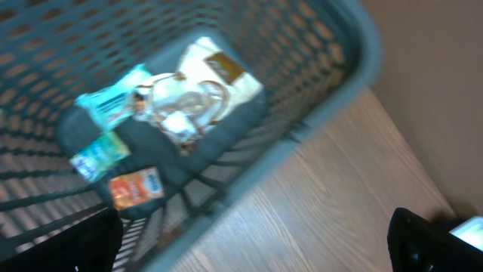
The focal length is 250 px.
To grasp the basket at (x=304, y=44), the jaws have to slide right.
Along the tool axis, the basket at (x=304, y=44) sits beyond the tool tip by 30.3 centimeters.
